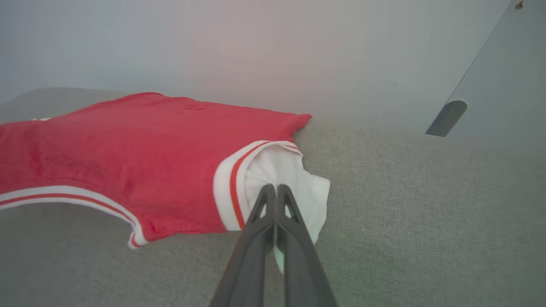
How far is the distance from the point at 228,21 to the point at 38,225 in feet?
1.315

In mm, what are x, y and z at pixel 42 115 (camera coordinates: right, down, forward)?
(-433, -70, 377)

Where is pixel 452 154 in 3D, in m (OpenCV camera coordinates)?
(0.216, 0.003, 0.247)

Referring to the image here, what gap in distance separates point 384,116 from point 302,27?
0.833 ft

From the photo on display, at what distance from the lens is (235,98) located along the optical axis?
0.517 meters

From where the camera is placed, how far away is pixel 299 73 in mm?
425

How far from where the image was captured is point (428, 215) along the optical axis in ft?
0.660

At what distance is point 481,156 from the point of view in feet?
0.796

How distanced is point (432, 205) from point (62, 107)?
0.605 m

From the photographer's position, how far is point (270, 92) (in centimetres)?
47.8

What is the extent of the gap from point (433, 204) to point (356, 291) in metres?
0.119

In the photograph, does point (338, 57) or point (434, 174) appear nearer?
point (434, 174)

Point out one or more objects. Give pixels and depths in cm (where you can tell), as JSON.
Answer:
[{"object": "garment", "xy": [127, 149]}, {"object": "grey post", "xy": [446, 117], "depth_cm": 43.3}]

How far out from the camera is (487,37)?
0.980 ft

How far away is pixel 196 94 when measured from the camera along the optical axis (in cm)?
54.0

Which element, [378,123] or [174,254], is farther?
[378,123]

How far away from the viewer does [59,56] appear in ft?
1.816

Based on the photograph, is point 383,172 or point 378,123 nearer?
point 383,172
